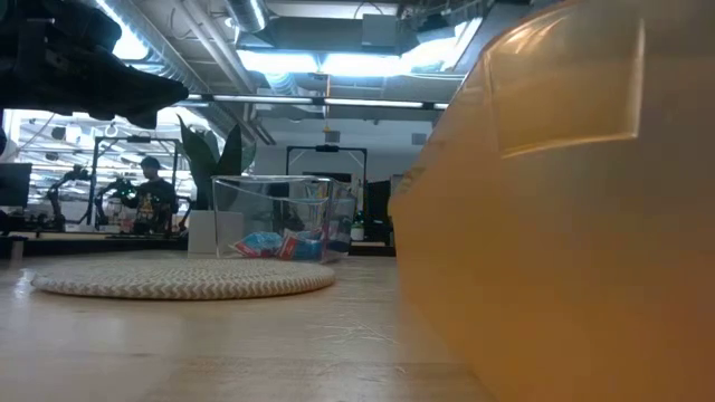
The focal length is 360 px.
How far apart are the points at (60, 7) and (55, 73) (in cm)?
8.7
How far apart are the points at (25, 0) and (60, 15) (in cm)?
5.5
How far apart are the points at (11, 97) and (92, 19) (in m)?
0.114
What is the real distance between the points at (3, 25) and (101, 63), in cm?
11.6
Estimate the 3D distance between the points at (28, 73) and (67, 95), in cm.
3.1
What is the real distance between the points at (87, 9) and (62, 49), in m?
0.048
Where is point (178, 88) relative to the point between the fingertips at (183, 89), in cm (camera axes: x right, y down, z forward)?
-0.1, 0.2, -1.0
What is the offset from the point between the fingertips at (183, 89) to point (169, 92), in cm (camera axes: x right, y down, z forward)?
-0.9, 0.6, -1.2
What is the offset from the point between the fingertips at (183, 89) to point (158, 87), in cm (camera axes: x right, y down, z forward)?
-1.9, 0.2, -1.6
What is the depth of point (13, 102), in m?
0.376
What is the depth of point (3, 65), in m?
0.361
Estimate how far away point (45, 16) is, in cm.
39.6
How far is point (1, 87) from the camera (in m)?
0.364
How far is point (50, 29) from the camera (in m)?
0.304
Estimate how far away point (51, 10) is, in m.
0.406
